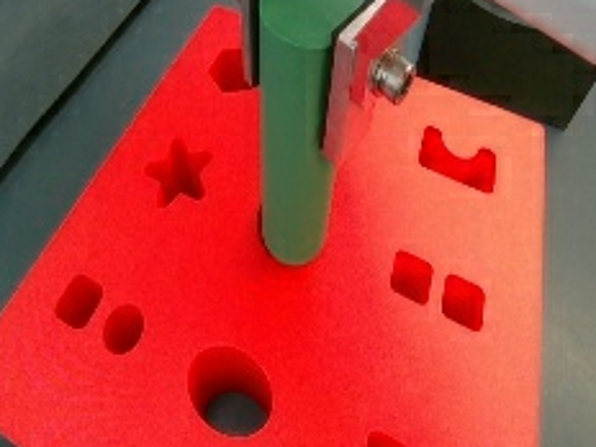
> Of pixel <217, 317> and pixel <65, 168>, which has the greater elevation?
pixel <217, 317>
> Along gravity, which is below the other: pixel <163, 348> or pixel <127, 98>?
pixel <127, 98>
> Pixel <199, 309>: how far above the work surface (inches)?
2.0 in
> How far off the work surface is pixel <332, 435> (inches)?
2.0 in
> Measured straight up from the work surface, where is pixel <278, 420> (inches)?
2.0 in
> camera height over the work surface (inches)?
8.7 in
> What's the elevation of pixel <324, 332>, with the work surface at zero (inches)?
2.0 in
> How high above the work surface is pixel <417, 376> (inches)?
2.0 in
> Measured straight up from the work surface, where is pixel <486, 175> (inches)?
1.6 in
